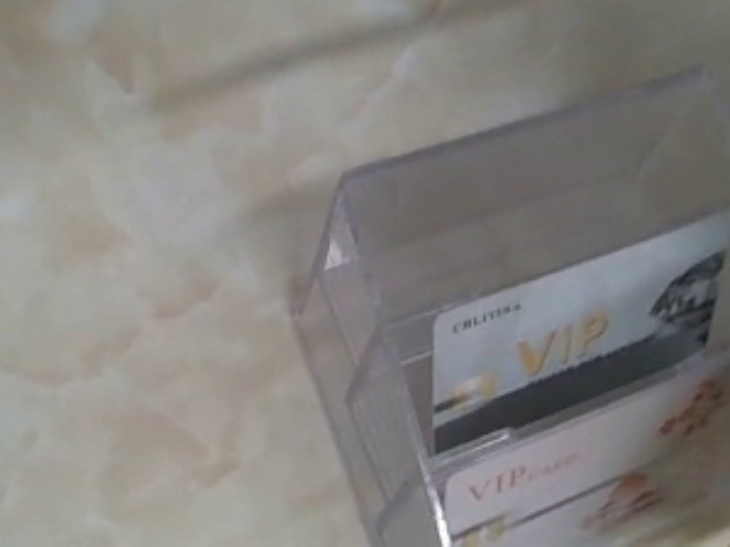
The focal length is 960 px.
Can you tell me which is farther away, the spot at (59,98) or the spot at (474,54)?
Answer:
Of the pair the spot at (59,98) and the spot at (474,54), the one farther out is the spot at (474,54).
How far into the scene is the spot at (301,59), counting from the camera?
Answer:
The distance between the camera and the spot at (301,59) comes out to 28.0 centimeters.
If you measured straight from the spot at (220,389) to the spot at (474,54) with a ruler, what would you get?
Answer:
The estimated distance from the spot at (474,54) to the spot at (220,389) is 12.8 centimeters.
